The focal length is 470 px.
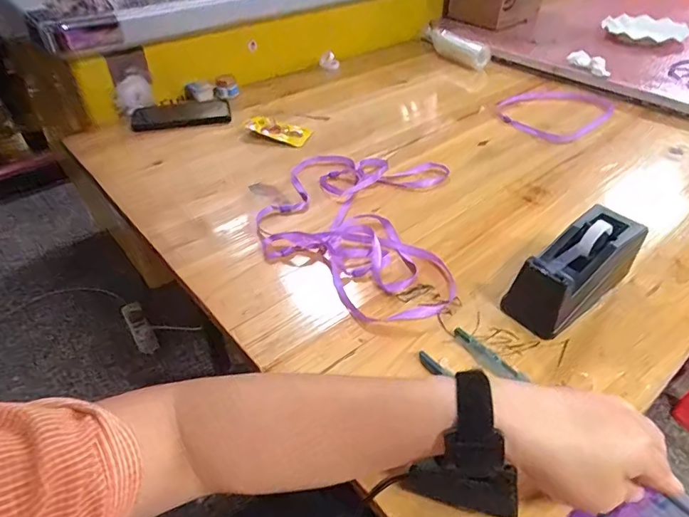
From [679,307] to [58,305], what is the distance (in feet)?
5.652

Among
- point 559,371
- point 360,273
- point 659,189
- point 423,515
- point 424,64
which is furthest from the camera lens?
point 424,64

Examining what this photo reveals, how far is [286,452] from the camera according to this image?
310 mm

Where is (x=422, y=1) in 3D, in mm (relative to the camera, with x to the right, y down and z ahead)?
(191, -632, 1149)

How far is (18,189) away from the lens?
2192mm

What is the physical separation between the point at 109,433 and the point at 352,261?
0.995ft

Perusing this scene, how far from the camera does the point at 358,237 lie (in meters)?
0.551

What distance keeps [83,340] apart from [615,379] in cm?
159.3

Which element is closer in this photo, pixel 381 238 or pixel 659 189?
pixel 381 238

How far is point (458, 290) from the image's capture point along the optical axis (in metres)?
0.492

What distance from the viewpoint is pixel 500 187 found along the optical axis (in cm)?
64.7

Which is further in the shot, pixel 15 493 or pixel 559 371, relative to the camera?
pixel 559 371

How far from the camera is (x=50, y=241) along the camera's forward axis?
2105 millimetres

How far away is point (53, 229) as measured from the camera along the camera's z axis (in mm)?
2061

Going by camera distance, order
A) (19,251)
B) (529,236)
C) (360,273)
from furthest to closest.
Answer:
1. (19,251)
2. (529,236)
3. (360,273)

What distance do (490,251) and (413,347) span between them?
17.6 cm

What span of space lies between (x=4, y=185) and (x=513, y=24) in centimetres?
228.2

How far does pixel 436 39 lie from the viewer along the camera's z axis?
3.543 ft

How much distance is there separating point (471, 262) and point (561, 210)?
0.175 m

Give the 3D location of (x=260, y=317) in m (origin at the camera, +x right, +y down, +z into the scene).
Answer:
(-0.084, 0.059, 0.466)

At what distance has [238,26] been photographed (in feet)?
3.046

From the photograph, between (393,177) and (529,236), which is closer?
(529,236)

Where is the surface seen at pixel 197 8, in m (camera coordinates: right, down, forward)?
(-0.255, -0.433, 0.811)
